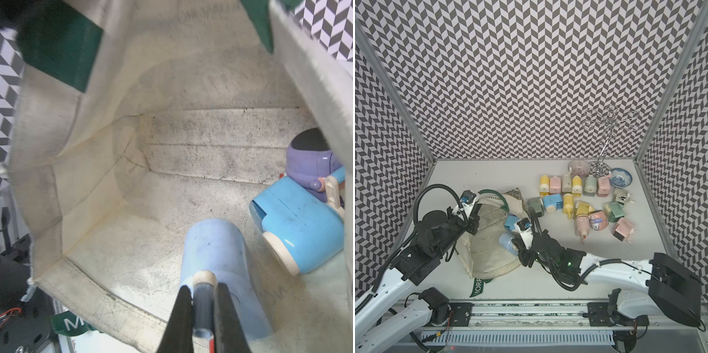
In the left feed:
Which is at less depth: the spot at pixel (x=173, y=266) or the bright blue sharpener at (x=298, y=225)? That would be the bright blue sharpener at (x=298, y=225).
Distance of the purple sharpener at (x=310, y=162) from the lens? Looks like 8.2 in.
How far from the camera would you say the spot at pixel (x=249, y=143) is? Around 10.6 in.
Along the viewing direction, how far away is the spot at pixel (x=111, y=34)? It's 5.0 in away.
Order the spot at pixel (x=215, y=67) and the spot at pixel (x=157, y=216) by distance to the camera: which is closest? It looks like the spot at pixel (x=215, y=67) is nearer.
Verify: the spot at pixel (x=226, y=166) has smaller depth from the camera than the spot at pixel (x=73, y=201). no
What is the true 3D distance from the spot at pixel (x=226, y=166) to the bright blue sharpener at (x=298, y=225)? I get 5.0 in.
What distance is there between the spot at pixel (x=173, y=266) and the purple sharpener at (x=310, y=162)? Looks like 7.3 in.
